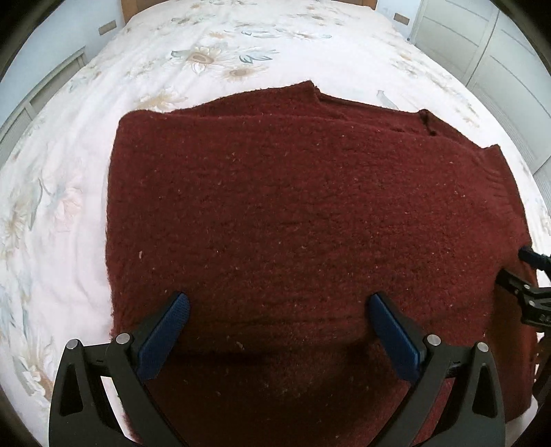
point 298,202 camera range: 11.4 cm.
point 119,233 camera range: 10.1 cm.
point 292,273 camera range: 10.3 cm.
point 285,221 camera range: 11.1 cm.
